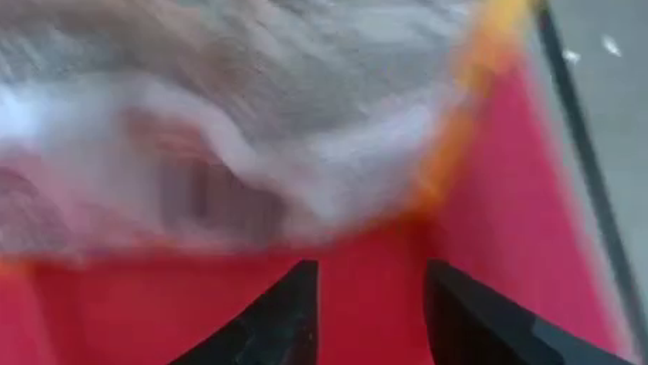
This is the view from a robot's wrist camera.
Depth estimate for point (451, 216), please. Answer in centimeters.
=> 16.1
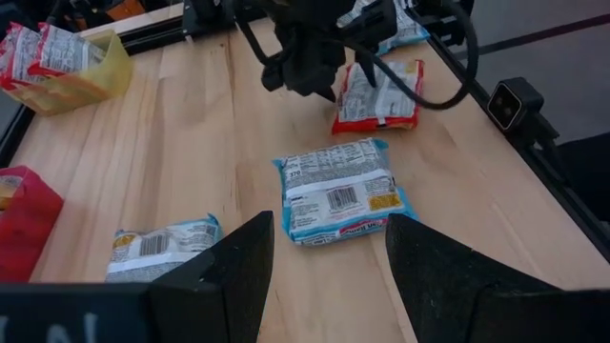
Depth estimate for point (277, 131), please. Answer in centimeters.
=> 44.9
